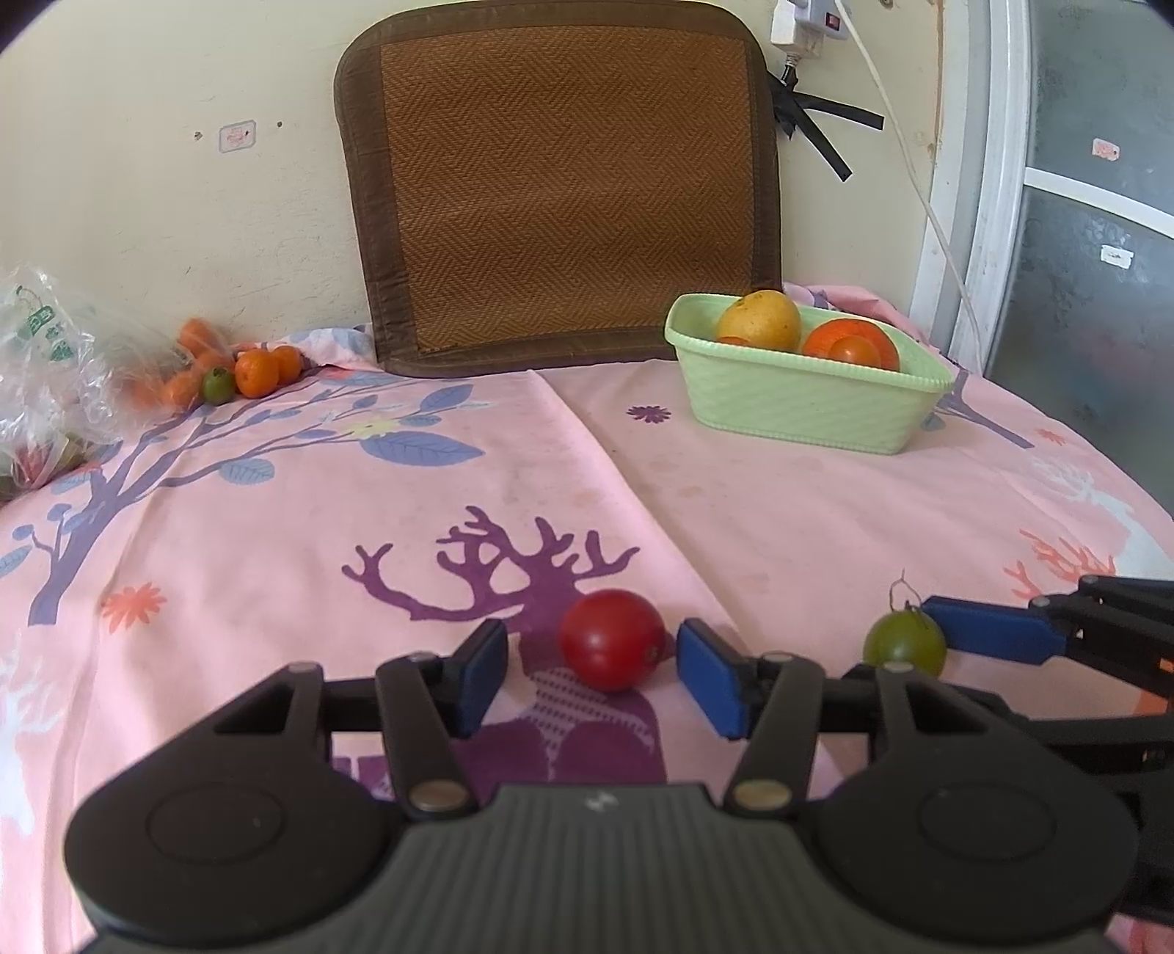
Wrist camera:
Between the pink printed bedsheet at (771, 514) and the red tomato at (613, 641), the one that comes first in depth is the red tomato.
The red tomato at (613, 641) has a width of 0.029 m.
